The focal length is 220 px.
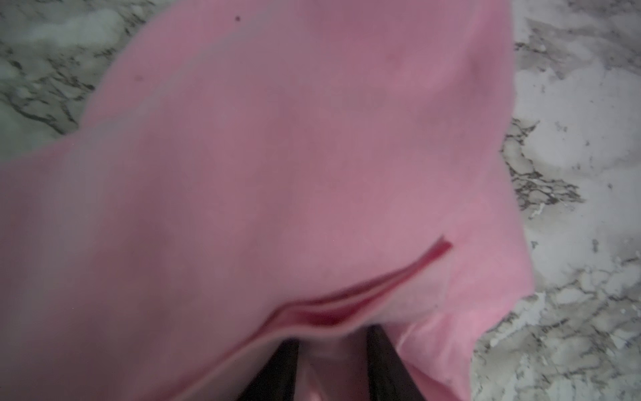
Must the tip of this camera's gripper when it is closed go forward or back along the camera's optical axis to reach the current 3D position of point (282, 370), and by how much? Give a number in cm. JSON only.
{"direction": "back", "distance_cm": 2.7}

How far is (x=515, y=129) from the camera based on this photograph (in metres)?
0.147

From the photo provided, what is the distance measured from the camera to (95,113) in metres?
0.105

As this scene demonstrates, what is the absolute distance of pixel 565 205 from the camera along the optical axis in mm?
147

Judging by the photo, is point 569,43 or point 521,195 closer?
point 521,195

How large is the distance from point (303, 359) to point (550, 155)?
0.628ft

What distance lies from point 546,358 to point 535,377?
1.3 cm

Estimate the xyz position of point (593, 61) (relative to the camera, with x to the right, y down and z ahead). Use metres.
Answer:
(0.196, -0.100, 0.166)

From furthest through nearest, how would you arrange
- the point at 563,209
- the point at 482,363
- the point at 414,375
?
1. the point at 563,209
2. the point at 482,363
3. the point at 414,375

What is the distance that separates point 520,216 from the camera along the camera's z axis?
0.455 feet

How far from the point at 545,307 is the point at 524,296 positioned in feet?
0.083

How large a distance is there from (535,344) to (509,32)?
189mm

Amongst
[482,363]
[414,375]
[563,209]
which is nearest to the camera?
[414,375]

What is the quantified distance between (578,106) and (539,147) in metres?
0.049

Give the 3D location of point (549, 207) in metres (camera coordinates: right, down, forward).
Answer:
(0.143, 0.001, 0.145)

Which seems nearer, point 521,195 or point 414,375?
point 414,375

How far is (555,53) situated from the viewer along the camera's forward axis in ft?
0.525

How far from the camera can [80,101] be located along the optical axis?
10.7 cm

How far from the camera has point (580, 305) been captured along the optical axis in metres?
0.141

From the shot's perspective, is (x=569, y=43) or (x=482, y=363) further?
(x=569, y=43)

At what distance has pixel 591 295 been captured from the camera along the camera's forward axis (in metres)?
0.143

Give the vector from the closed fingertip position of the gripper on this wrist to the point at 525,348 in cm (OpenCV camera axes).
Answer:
(11.6, 2.7, 3.7)

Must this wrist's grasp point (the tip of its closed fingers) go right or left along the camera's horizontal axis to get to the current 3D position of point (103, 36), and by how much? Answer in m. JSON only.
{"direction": "left", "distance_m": 0.111}

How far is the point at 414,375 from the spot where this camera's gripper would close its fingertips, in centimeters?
4.8

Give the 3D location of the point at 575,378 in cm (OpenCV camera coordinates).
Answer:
(15.0, 9.8, 13.5)

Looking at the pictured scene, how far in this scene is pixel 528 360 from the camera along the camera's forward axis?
131mm

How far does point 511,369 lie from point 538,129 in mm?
143
